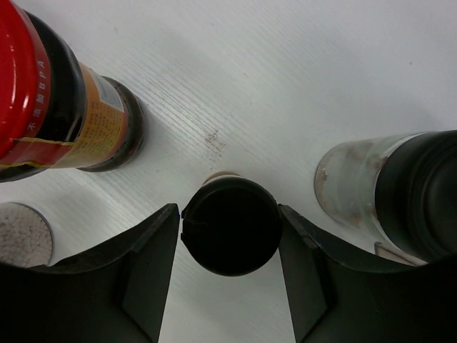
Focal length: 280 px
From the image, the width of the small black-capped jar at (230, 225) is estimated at 1.6 inches.
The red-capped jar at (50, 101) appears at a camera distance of 3.5 inches.
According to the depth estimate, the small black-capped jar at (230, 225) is 4.4 inches from the camera.
